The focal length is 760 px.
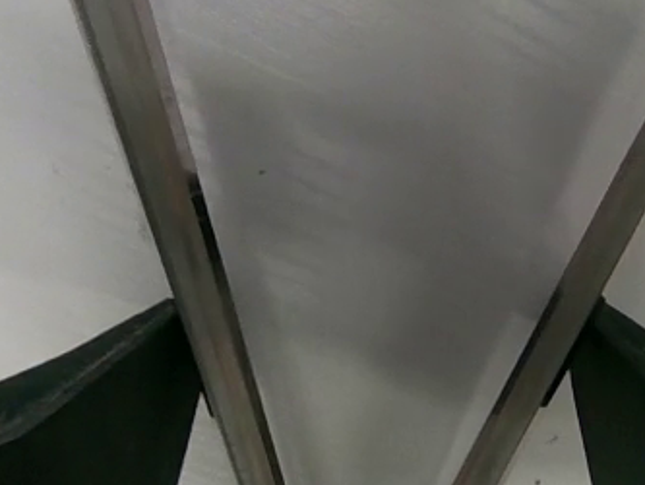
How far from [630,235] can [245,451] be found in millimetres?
94

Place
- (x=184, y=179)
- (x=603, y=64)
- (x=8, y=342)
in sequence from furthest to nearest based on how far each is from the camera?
(x=8, y=342), (x=184, y=179), (x=603, y=64)

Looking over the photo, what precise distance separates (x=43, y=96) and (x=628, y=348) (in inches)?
4.32

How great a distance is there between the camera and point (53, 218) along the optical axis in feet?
0.50

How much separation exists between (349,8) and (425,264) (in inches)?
1.95

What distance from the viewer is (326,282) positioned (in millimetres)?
150

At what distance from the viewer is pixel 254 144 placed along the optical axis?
140 millimetres

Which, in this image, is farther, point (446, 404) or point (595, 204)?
point (446, 404)

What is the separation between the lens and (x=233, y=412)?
0.542 ft

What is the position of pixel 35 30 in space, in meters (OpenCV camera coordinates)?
(-0.050, -0.037, 0.138)

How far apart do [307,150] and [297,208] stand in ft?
0.04

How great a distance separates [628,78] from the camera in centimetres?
12.5

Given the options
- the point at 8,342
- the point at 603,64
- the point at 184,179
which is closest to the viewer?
the point at 603,64

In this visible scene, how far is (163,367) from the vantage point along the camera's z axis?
0.429 ft

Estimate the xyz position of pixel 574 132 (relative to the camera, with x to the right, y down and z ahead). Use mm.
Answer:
(45, -20, 131)

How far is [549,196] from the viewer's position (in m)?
0.14

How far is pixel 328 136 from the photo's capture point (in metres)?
0.14

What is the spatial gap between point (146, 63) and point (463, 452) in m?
0.10

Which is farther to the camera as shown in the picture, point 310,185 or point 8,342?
point 8,342

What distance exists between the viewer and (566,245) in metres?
0.14

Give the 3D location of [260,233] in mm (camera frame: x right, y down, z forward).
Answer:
(-11, -2, 148)

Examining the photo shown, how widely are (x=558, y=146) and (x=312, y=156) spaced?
4.5 cm
